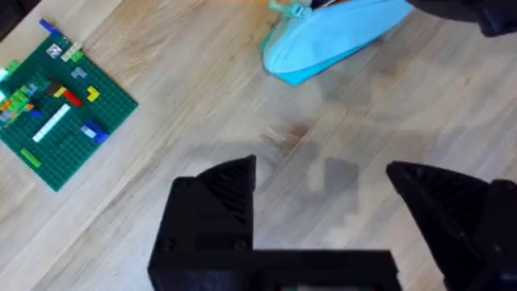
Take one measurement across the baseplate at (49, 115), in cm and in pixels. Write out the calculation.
True span ~ 16.0 cm
Edge pixels: (14, 153), (96, 66)
Span in the image = sqrt((96 - 14)**2 + (153 - 66)**2) = 120 px
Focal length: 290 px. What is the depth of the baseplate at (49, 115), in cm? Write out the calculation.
Depth = focal length * true span / span in the image = 290 * 16.0 / 120 = 38.7 cm
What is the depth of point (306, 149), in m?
0.397
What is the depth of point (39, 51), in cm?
41.1
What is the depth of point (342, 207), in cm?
38.9
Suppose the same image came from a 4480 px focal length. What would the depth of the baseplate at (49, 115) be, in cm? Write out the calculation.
Depth = focal length * true span / span in the image = 4480 * 16.0 / 120 = 597.3 cm
